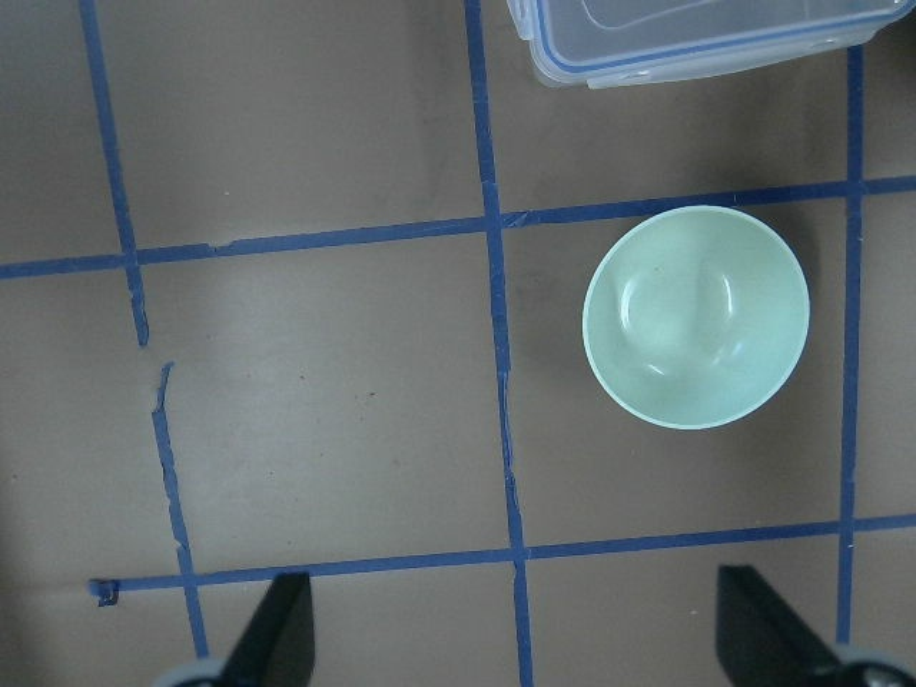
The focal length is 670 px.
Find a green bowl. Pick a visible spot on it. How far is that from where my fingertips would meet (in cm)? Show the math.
Where the fingertips would meet: pixel (509, 583), depth ≈ 16.0 cm
Green bowl: pixel (694, 314), depth ≈ 44.8 cm
Forward = object depth - fingertip depth = 44.8 - 16.0 = 28.8 cm
Right of the fingertips ≈ 14.5 cm
Down from the fingertips ≈ -7.7 cm
Distance = sqrt(forward^2 + right^2 + down^2) = sqrt(28.8^2 + 14.5^2 + (-7.7)^2) = 33.2 cm
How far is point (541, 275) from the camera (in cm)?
44.9
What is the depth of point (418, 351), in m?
0.46
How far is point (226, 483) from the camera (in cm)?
48.1
